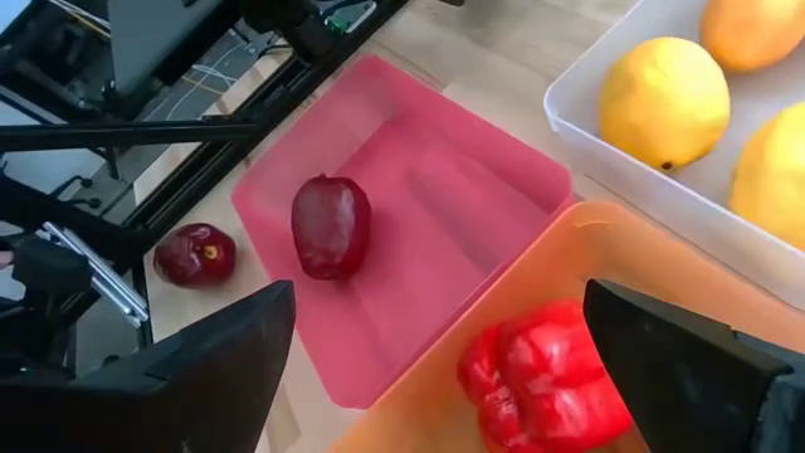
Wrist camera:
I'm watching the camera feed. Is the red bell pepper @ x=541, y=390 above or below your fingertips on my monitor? below
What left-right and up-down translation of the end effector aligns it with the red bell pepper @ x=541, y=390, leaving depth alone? 4.5 cm to the right, then 6.8 cm down
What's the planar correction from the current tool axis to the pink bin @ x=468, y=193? 3.7 cm to the right, then 3.4 cm down
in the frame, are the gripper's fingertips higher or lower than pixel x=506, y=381 higher
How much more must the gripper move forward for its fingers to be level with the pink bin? 22.7 cm
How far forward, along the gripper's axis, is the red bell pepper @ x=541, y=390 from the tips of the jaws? 4.0 cm
